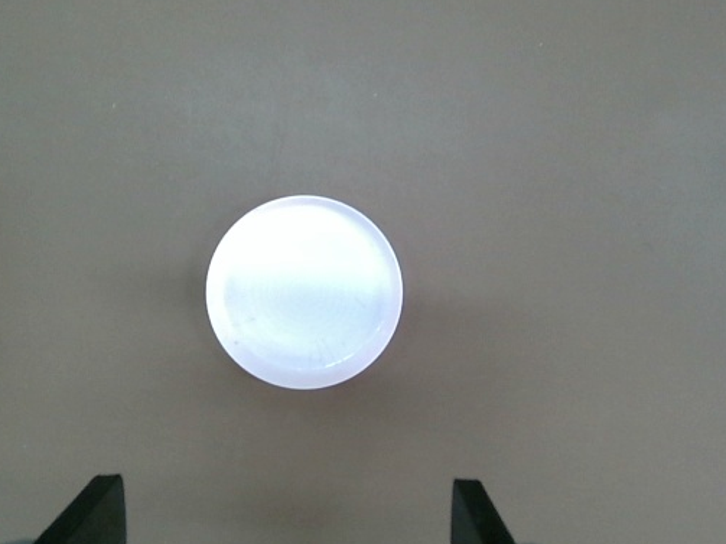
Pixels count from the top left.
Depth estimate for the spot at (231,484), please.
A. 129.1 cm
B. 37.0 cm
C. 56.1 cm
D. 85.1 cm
C
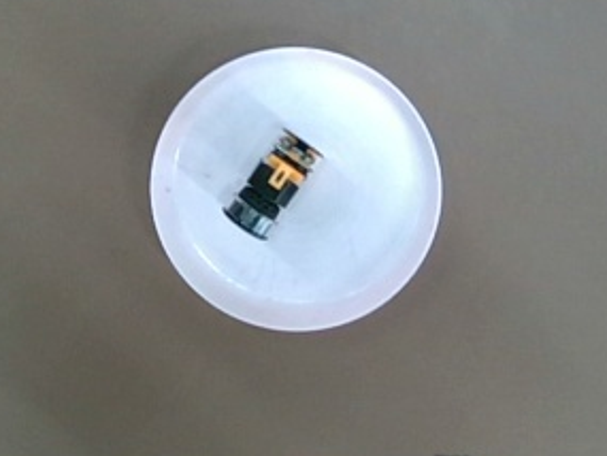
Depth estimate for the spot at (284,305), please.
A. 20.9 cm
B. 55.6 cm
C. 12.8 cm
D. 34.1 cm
B
